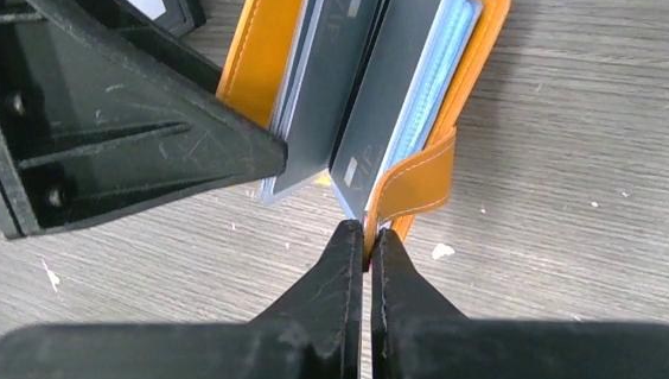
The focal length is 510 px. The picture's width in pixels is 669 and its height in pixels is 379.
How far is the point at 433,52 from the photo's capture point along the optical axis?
156mm

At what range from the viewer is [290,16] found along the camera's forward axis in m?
0.18

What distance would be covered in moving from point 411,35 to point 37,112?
0.371 ft

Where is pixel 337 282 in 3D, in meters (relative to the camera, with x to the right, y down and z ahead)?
(0.001, 0.018, 0.098)

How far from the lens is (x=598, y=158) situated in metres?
0.19

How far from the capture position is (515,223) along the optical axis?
0.695 ft

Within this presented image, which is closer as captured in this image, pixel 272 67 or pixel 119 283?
pixel 272 67

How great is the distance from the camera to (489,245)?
219 millimetres

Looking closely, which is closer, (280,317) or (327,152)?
(280,317)

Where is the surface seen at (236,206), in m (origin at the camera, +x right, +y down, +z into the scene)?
(-0.052, 0.009, 0.281)

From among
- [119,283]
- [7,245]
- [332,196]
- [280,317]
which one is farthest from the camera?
[7,245]

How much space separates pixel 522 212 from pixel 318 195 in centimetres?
9.8

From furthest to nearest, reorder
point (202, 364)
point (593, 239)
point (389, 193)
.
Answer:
point (593, 239), point (389, 193), point (202, 364)

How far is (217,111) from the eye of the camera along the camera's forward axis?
0.542ft

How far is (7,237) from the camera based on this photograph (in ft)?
0.51

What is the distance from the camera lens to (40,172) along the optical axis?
154 millimetres

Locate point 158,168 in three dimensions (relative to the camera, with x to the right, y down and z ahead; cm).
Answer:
(-5.6, -0.7, 16.9)

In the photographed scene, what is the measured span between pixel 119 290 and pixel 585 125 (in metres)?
0.29

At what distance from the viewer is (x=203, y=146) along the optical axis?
169 millimetres

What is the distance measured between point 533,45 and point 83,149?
163mm

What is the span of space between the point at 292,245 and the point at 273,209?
21mm

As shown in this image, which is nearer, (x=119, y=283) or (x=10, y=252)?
(x=119, y=283)

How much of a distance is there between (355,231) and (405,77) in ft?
0.19
